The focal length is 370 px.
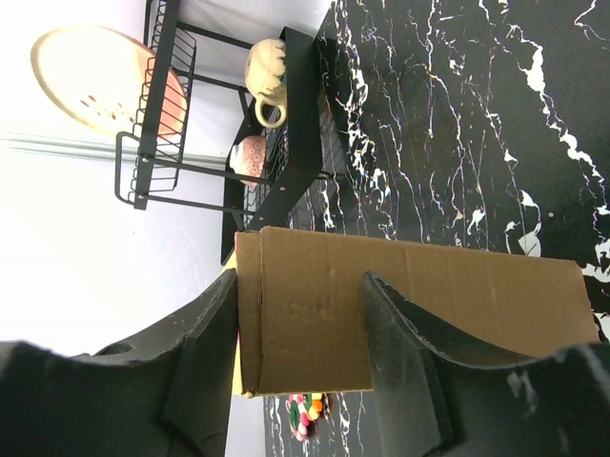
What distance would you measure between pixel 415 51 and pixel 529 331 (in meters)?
0.28

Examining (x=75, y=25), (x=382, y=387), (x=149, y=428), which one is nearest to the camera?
(x=149, y=428)

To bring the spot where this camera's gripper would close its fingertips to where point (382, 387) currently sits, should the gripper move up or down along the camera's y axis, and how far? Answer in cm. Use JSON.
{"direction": "down", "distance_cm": 3.1}

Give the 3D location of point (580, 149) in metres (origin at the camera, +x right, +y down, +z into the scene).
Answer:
(0.151, -0.046, 0.205)

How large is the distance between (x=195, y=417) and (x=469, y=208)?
0.25 meters

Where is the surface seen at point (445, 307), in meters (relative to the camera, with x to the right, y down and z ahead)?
(0.059, 0.032, 0.161)

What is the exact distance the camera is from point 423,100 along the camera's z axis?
33.7 cm

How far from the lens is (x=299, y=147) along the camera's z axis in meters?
0.49

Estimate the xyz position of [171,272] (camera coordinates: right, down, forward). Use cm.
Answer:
(-30.8, 9.0, 83.2)

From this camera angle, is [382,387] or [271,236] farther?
[271,236]

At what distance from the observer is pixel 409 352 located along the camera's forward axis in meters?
0.09

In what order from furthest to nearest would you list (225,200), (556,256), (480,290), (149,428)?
(225,200)
(556,256)
(480,290)
(149,428)

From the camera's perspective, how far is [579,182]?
20.5 cm

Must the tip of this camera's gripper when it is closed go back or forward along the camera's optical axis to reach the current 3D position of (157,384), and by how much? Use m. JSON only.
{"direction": "back", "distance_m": 0.084}

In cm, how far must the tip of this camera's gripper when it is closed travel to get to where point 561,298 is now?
13.3

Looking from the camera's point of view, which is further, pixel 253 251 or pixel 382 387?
pixel 253 251

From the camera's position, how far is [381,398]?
0.12 metres

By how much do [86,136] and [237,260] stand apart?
86.7cm

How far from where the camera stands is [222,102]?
2.537 ft

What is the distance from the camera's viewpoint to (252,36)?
624 millimetres

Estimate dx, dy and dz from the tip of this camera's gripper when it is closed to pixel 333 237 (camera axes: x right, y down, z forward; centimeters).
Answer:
(1.2, -1.7, 0.7)

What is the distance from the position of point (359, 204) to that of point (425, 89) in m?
0.15

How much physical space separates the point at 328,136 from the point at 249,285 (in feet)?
1.40

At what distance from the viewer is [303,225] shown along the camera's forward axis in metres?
0.61

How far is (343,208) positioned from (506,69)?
25.6 cm

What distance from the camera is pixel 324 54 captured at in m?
0.56

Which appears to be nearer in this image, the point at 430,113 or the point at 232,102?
the point at 430,113
